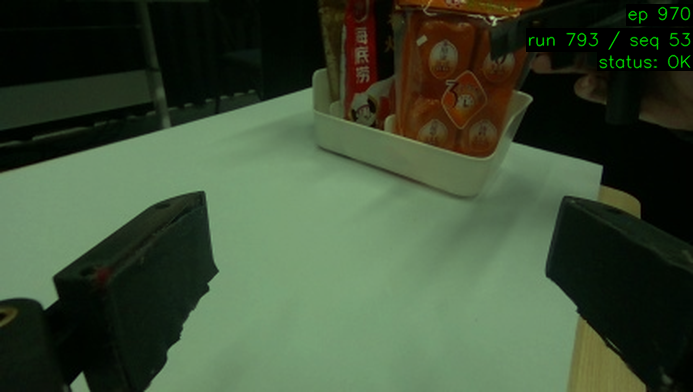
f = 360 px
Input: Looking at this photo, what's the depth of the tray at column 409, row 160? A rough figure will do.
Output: 39 centimeters
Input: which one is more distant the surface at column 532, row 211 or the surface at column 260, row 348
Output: the surface at column 532, row 211
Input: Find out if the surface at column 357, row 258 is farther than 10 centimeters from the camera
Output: yes
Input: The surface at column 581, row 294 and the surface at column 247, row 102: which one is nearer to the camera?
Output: the surface at column 581, row 294
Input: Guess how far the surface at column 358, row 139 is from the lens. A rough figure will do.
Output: 41 centimeters
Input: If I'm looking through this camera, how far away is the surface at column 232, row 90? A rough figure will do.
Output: 256 centimeters
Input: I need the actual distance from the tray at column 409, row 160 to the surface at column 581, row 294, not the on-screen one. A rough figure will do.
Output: 31 centimeters
